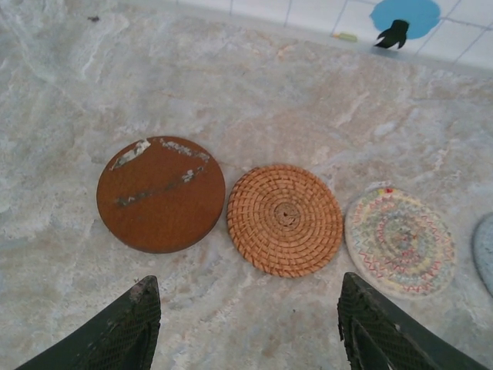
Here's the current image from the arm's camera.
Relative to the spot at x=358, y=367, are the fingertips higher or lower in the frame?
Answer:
Higher
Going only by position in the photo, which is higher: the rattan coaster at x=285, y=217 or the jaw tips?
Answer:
The rattan coaster at x=285, y=217
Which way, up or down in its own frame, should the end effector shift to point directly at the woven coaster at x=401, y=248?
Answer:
Down
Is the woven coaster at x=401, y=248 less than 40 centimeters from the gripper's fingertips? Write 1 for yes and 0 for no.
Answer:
1
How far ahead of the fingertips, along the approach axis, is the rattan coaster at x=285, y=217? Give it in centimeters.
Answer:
16.0 centimeters
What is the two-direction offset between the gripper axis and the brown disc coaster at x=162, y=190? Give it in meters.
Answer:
Left: 0.074 meters / down: 0.050 meters
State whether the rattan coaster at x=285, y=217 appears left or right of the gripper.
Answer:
Right
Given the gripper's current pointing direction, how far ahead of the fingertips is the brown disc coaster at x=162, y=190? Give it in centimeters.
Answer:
16.0 centimeters
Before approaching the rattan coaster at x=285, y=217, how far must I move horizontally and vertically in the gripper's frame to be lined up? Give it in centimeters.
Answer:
Right: 3.4 centimeters / down: 7.8 centimeters
